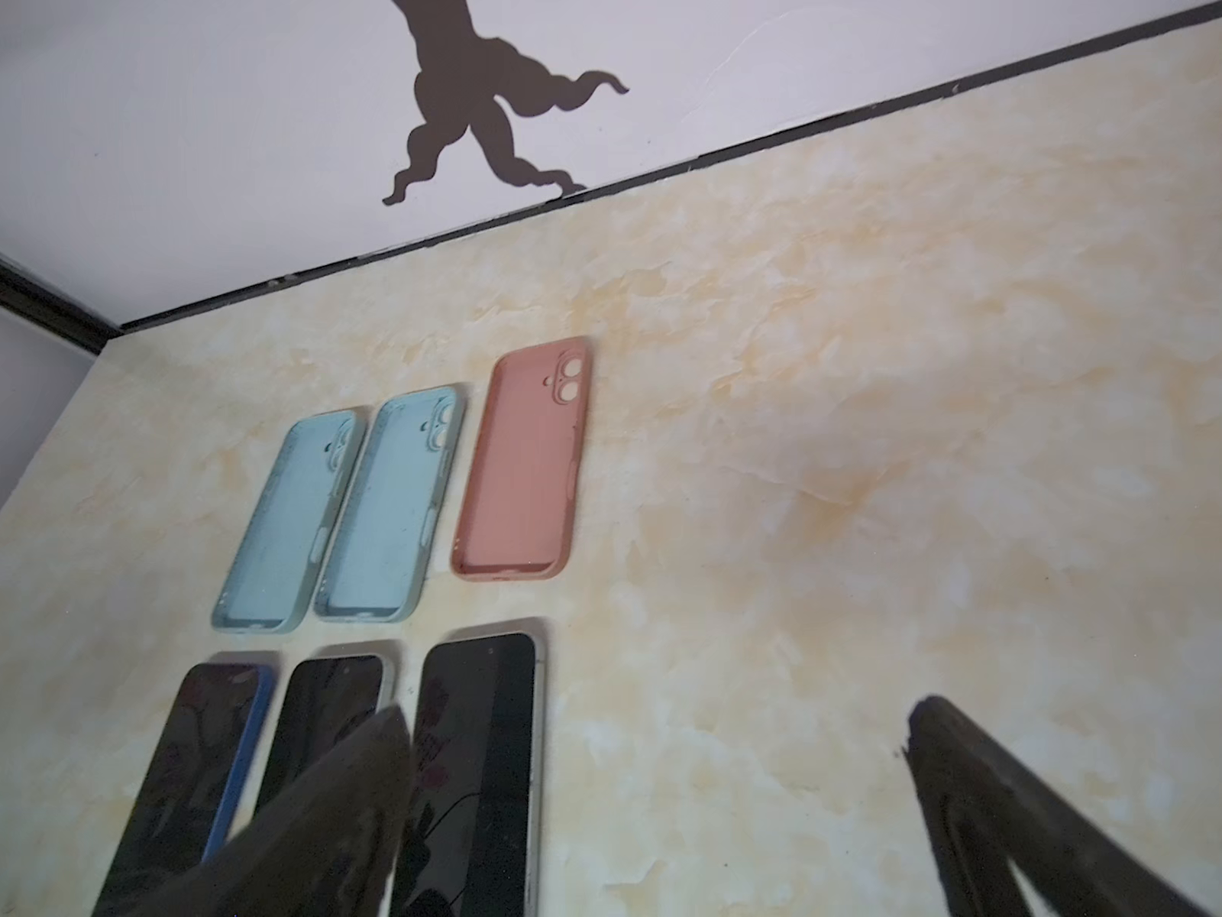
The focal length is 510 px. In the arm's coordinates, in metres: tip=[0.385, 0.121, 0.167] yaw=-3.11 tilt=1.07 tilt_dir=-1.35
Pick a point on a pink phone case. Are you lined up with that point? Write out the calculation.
Pink phone case: at (515, 523)
Spot straight below the gripper: (772, 758)
Gap right in the picture ≈ -0.137 m
Gap up in the picture ≈ 0.117 m
Picture right, in the arm's axes = (cos(yaw), sin(yaw)) = (cos(-3.11), sin(-3.11)) = (-1.000, -0.032)
Picture up, in the arm's axes = (-sin(yaw), cos(yaw)) = (0.032, -1.000)
Move = gap right × picture right + gap up × picture up = -0.137 × (-1.000, -0.032) + 0.117 × (0.032, -1.000) = (0.141, -0.113) m
Goal = tip + move = (0.385, 0.121) + (0.141, -0.113) = (0.526, 0.008) m
Distance to move = √(0.141² + (-0.113)²) = 0.181 m
Lined up (within 0.02 m)? 0.181 ≥ 0.02, so no
